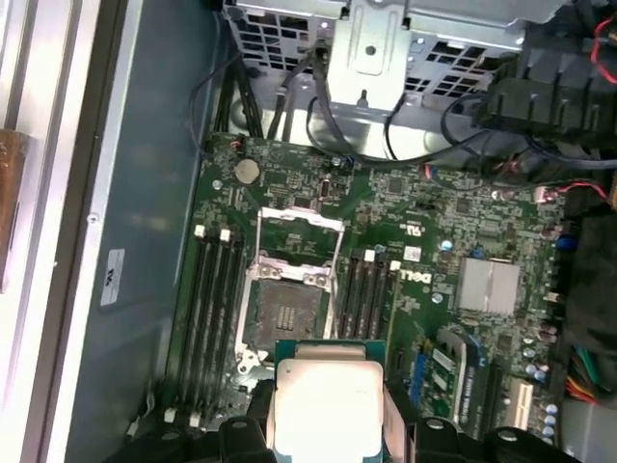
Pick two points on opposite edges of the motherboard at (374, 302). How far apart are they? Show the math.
True size: about 30.9 cm
Opposite edges: (181, 275), (549, 327)
Size in pixels = sqrt((549 - 181)^2 + (327 - 275)^2) = 372 px
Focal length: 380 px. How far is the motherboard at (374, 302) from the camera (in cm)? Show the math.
Distance from the camera = focal length * true size / size in pixels = 380 * 30.9 / 372 = 31.6 cm
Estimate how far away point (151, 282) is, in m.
0.262
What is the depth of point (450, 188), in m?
0.316
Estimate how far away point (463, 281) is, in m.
0.309
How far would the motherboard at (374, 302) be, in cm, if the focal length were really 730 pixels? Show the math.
Distance from the camera = focal length * true size / size in pixels = 730 * 30.9 / 372 = 60.6 cm
